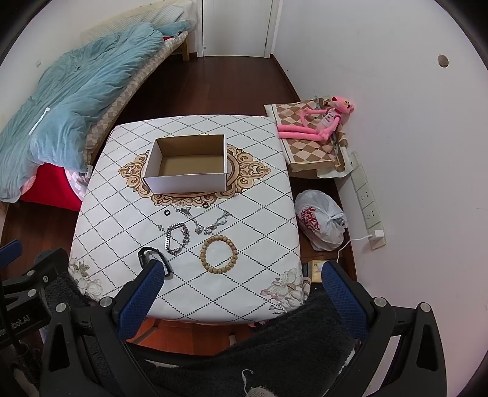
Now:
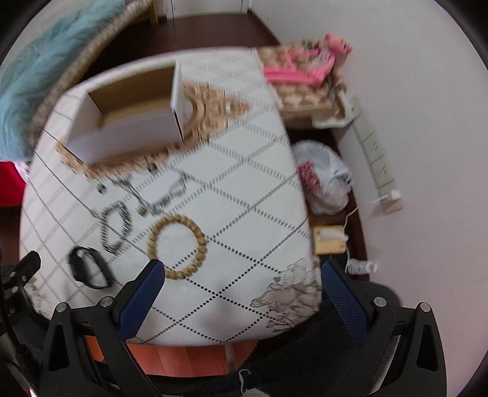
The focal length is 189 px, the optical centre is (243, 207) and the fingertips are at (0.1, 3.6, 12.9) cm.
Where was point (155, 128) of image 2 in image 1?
[212, 181]
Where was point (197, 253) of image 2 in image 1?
[231, 259]
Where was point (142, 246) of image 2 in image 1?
[196, 252]
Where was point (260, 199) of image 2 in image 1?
[271, 231]
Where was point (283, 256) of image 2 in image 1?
[282, 265]
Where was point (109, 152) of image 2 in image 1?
[175, 190]
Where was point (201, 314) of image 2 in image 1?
[228, 296]
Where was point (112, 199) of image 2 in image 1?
[176, 220]
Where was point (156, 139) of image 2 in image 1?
[210, 188]
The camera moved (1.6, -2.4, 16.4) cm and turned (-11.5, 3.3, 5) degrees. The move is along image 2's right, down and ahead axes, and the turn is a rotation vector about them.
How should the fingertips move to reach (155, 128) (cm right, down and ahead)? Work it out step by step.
Match in image 1: (212, 181)
Lens distortion: too large to triangulate
Estimated depth ≈ 20.9 cm
Right of the camera ≈ -11.3 cm
Down from the camera ≈ -10.2 cm
Offset = (right, down, depth) - fingertips = (-11.3, -10.2, 20.9) - (0.1, 3.6, 12.9) = (-11.4, -13.8, 8.0) cm
Between the fingers? no
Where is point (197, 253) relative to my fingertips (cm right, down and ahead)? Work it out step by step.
Match in image 1: (231, 259)
Lens distortion: small
With the camera's turn undone = (231, 259) rotated by (11.5, -3.3, -5) degrees = (223, 221)
Disparity in y = 221 - 253 = -32 px
Pixels from centre = 221 - 207 = 14 px
Depth = (focal length × move down - pixels from centre × move ahead) / disparity = (189 × (-2.4) - 14 × 16.4) / (-32) = (-453.6 - 229.6) / (-32) = -683.2 / (-32) = 21.4 cm
Right of the camera ≈ -5.4 cm
Down from the camera ≈ 5.4 cm
Offset = (right, down, depth) - fingertips = (-5.4, 5.4, 21.4) - (0.1, 3.6, 12.9) = (-5.5, 1.8, 8.5) cm
Between the fingers? no
